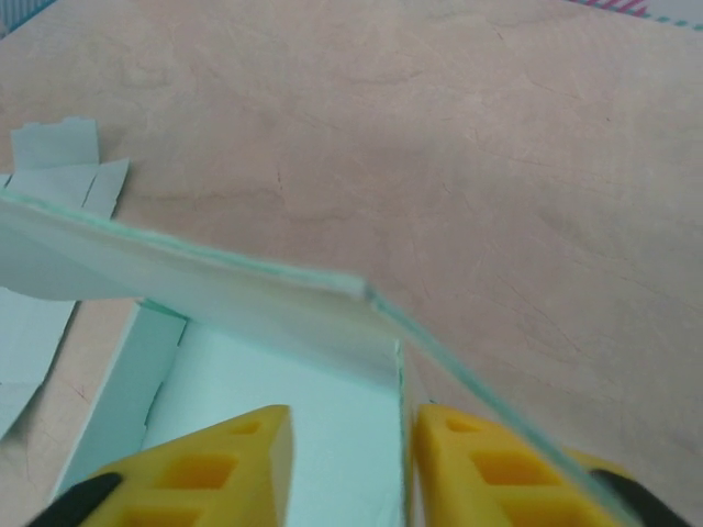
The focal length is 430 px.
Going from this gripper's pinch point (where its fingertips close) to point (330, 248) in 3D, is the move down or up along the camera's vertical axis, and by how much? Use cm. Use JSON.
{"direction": "up", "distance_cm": 4.6}

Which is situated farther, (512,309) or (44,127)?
(44,127)

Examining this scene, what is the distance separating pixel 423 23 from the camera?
1.199 feet

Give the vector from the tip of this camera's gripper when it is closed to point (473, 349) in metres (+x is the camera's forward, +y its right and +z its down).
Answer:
(0.132, 0.065, 0.009)

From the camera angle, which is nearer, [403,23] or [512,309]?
[512,309]

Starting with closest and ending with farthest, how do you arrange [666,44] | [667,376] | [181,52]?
1. [667,376]
2. [666,44]
3. [181,52]

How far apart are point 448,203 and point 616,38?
180mm

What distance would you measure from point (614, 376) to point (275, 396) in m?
0.170

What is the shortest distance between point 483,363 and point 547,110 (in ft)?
0.597

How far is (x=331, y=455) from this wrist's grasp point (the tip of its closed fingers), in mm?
131

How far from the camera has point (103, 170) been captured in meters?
0.371

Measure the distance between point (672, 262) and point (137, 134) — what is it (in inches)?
16.18

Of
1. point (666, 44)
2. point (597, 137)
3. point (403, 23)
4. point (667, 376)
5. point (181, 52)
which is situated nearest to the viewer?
point (667, 376)

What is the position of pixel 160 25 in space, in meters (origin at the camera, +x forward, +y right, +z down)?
(0.474, -0.206, -0.266)

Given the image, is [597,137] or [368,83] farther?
[368,83]

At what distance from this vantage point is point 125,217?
1.108ft

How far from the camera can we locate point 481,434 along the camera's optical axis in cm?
7.5

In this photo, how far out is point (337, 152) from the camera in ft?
1.038

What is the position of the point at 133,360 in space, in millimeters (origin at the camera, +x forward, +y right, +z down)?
(230, -114, 51)

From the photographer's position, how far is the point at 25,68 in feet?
1.644

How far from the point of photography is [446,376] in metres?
0.222

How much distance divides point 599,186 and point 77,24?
1.989 feet

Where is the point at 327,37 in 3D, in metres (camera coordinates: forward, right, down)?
(0.389, -0.017, -0.206)

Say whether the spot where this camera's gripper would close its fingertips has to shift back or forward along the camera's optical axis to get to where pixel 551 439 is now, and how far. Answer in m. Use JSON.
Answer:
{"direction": "forward", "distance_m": 0.104}

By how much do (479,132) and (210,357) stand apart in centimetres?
22.8

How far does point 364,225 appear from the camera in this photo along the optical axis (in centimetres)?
28.0

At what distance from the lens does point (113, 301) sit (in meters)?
0.299
